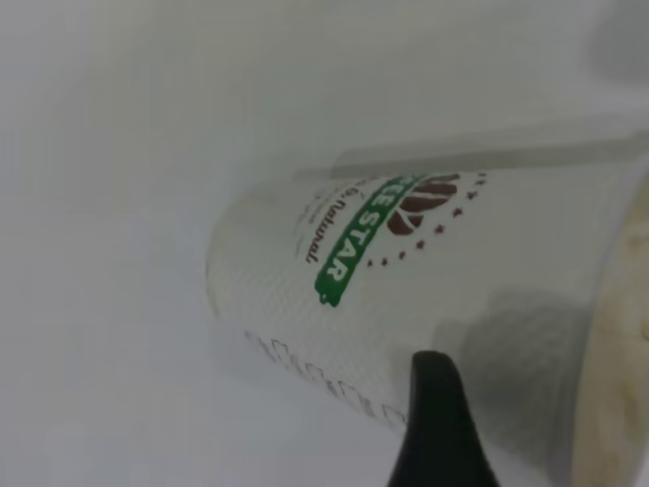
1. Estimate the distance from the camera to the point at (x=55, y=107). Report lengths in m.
Close to 0.316 m.
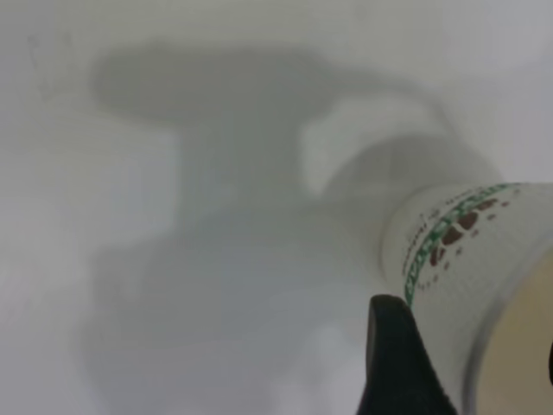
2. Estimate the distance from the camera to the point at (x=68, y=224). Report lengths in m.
Close to 0.234 m.
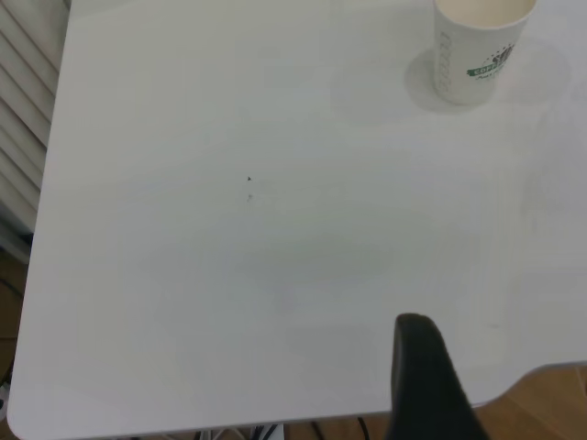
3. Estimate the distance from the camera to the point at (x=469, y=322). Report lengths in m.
Close to 0.471 m.
